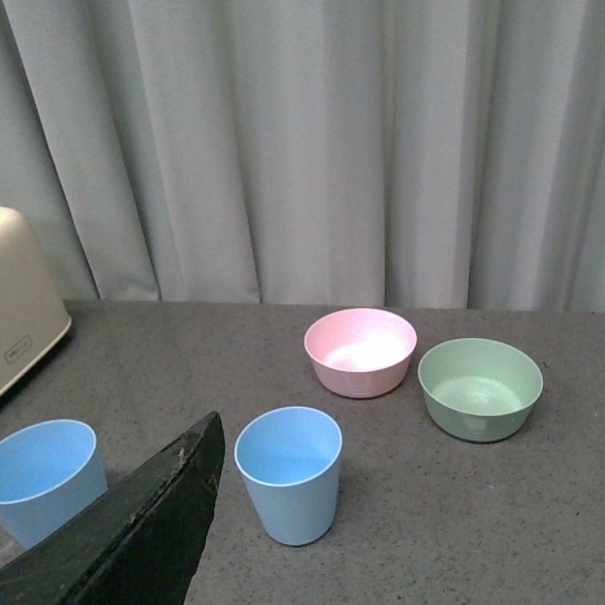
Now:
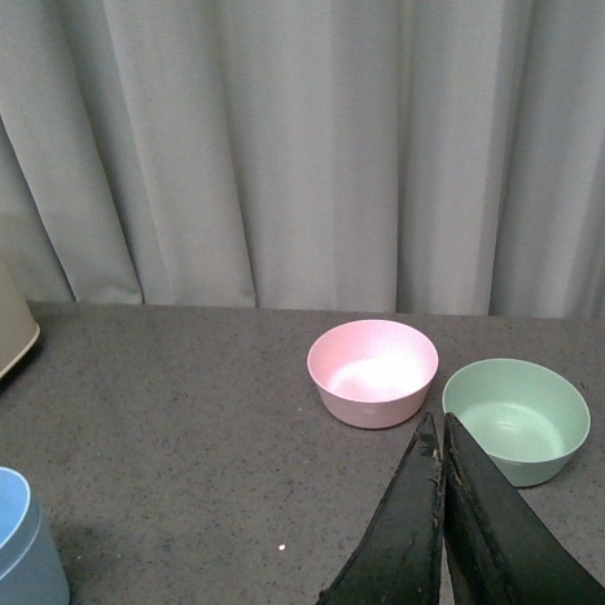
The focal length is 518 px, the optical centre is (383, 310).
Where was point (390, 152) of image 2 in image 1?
[376, 164]
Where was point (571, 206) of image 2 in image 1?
[535, 210]
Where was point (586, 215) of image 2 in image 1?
[548, 217]
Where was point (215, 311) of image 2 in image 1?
[224, 306]
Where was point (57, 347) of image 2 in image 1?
[86, 336]
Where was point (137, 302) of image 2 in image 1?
[155, 299]
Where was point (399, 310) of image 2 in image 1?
[387, 304]
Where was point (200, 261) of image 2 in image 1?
[211, 260]
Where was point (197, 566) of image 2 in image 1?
hidden
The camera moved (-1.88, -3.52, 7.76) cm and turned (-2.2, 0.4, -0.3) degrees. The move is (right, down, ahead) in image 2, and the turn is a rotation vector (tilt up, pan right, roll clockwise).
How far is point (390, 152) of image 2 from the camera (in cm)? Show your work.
Same point in image 1: (376, 164)
Lens distortion: small
Corrected for the turn = (376, 164) rotated by (2.2, -0.4, 0.3) degrees = (373, 142)
Parallax in x = 373 - 390 = -17 px
Pixels from centre = 373 - 383 = -10 px
Depth = (focal length × move right - pixels from centre × move ahead) / parallax = (518 × (-1.88) - (-10) × 7.76) / (-17) = (-973.84 - (-77.6)) / (-17) = -896.24 / (-17) = 52.7 cm
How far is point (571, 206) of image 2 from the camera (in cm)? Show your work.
Same point in image 1: (535, 210)
Lens distortion: small
Corrected for the turn = (535, 210) rotated by (2.2, -0.4, 0.3) degrees = (533, 190)
Parallax in x = 533 - 571 = -38 px
Pixels from centre = 533 - 383 = 150 px
Depth = (focal length × move right - pixels from centre × move ahead) / parallax = (518 × (-1.88) - 150 × 7.76) / (-38) = (-973.84 - 1164) / (-38) = -2137.84 / (-38) = 56.3 cm
